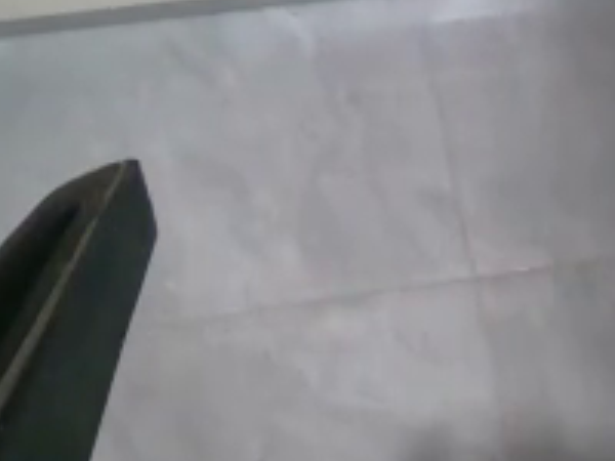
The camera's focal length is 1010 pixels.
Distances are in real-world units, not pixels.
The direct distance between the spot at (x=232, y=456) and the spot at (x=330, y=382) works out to 0.089 m.
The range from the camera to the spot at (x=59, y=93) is 0.830 m.
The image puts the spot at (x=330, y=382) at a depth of 0.762 m.
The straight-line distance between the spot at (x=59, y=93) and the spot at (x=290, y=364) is 0.285 m.
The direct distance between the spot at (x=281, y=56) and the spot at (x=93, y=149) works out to 0.167 m.
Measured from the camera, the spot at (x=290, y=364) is 0.767 m away.
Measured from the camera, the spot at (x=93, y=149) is 0.810 m away.
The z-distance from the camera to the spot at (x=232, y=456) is 0.747 m.
